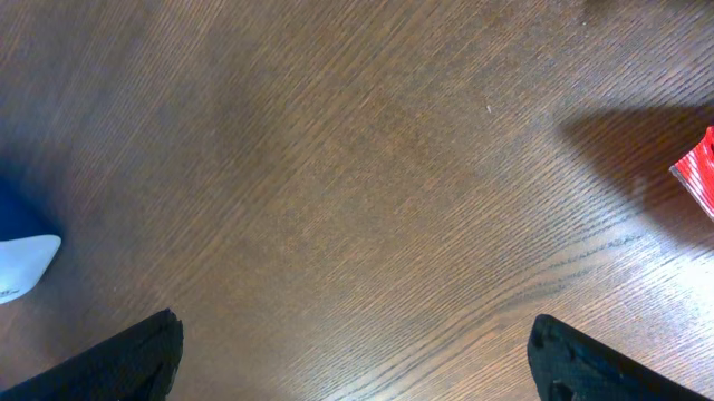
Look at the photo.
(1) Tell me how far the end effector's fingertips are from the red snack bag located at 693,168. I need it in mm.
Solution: 164 mm
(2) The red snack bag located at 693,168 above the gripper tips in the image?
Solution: yes
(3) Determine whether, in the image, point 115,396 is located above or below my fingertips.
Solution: below
